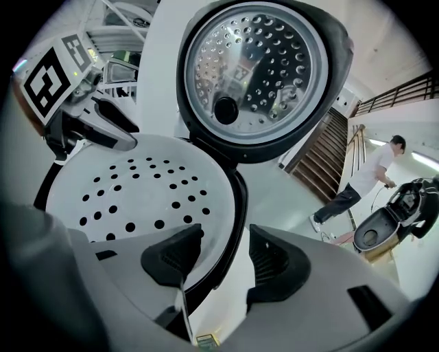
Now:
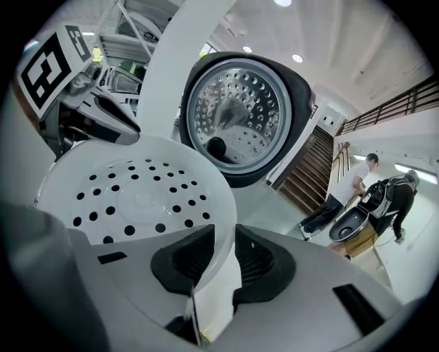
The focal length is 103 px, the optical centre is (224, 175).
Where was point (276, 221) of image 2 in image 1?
[290, 205]
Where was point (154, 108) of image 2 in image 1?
[154, 92]
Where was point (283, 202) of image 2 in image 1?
[297, 186]
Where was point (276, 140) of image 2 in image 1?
[311, 92]
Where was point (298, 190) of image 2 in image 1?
[311, 174]
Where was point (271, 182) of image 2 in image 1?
[284, 165]
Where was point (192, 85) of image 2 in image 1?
[188, 44]
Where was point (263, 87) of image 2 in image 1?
[281, 28]
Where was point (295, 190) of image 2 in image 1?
[309, 173]
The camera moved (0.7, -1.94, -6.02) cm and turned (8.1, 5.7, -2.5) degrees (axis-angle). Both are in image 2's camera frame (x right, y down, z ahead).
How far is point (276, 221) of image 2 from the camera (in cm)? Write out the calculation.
In image 1: (290, 205)
Lens distortion: too large to triangulate
Depth ≈ 141.9 cm
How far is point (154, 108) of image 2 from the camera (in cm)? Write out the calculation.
In image 1: (154, 92)
Lens distortion: too large to triangulate
Depth ≈ 54.4 cm
